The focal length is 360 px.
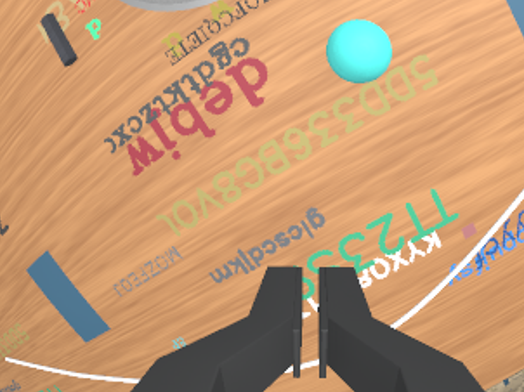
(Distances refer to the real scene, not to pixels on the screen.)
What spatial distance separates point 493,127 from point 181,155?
15.0cm

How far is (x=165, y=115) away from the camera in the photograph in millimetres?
165

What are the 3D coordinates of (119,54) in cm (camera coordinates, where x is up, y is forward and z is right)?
(6.8, 15.9, -7.0)

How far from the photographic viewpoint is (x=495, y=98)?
0.468ft

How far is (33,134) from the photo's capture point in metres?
0.177

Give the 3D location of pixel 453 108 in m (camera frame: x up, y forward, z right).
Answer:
(0.041, 0.147, 0.087)

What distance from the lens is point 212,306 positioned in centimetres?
19.5

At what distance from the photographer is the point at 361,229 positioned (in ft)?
0.561

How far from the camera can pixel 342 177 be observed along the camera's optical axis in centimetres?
16.4

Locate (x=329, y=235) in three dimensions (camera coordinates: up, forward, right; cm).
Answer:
(-1.9, 17.4, 3.2)

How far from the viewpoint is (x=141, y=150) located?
0.172 m

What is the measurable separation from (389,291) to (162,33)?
0.564 feet

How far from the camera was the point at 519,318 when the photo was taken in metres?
0.176

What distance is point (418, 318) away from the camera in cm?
18.3
